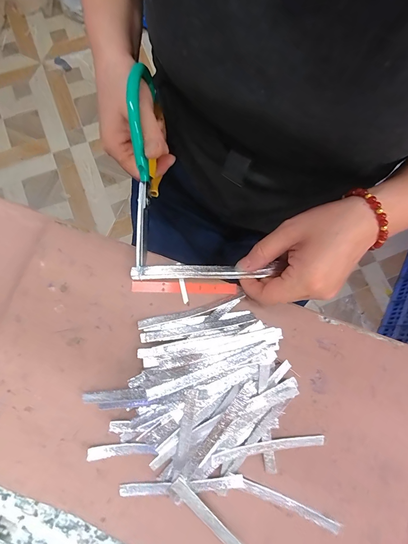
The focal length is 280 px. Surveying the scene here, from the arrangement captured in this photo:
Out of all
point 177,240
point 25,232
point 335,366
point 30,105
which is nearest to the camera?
point 335,366

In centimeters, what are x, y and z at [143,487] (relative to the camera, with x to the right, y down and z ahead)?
(-5.0, 17.8, 23.0)

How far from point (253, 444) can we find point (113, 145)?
304 mm

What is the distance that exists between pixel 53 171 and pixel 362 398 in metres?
1.211

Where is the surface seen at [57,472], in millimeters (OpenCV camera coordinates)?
(-123, 169, 234)

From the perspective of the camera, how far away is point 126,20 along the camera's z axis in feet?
0.881

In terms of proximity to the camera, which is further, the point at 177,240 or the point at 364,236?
the point at 177,240

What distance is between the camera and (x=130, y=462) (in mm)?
238

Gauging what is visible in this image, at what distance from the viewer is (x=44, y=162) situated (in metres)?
1.084

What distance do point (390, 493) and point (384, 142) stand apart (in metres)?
0.291

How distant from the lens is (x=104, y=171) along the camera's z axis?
107.6 centimetres

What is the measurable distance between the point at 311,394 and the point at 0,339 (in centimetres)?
29.2

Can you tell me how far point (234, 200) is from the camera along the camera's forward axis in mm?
337

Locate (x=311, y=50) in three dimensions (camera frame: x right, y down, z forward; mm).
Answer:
(74, -152, 191)

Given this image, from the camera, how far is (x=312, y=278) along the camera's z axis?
219 mm

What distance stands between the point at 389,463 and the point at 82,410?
273 millimetres

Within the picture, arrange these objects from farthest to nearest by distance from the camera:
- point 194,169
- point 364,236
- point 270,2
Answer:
point 194,169
point 364,236
point 270,2

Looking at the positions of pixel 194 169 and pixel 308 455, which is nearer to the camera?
pixel 308 455

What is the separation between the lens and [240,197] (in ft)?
1.085

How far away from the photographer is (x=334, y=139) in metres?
0.223

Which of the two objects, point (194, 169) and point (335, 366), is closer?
point (335, 366)

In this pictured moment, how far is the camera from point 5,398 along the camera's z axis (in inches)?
9.67

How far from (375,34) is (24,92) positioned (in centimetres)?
143.2
